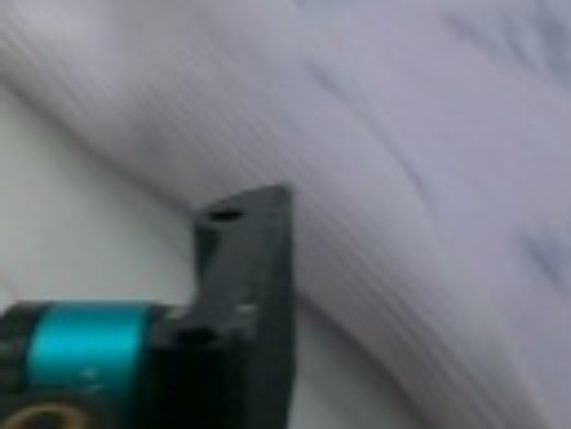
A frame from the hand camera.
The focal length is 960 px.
The z-distance from the camera to the surface at [223, 311] is 78 mm.
When the surface at [183, 400] and the surface at [2, 241] are compared by camera distance, the farther is the surface at [2, 241].
The distance from the camera to the surface at [33, 55] is 148 mm.
